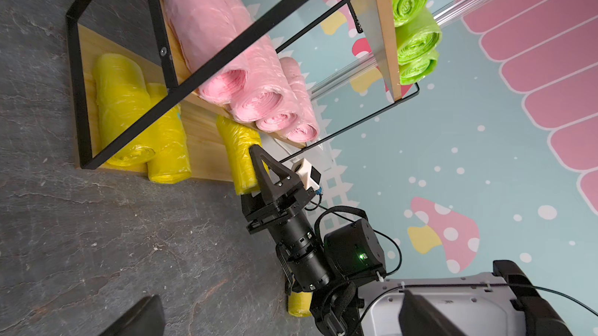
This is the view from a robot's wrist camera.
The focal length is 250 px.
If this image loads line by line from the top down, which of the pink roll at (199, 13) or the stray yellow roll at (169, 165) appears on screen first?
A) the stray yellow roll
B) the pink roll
B
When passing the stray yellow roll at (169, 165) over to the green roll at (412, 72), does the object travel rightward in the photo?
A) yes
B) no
A
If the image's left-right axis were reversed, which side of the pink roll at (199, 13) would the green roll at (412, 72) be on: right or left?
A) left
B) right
A
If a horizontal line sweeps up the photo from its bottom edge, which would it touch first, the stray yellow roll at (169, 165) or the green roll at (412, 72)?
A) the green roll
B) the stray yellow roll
B
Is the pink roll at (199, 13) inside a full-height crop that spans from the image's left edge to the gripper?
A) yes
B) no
A
